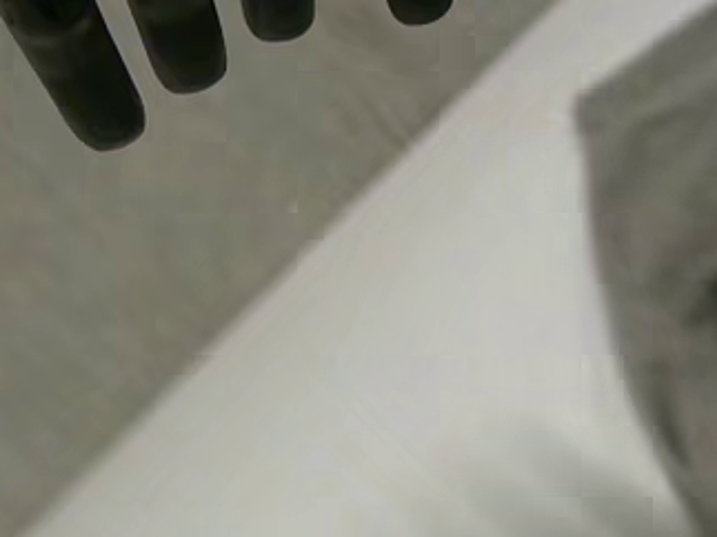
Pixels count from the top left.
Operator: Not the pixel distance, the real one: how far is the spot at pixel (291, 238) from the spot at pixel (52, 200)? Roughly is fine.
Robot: About 19 centimetres.
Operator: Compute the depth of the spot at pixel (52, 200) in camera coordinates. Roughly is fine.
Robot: About 70 centimetres.
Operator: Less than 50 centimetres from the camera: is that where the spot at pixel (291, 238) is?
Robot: No.
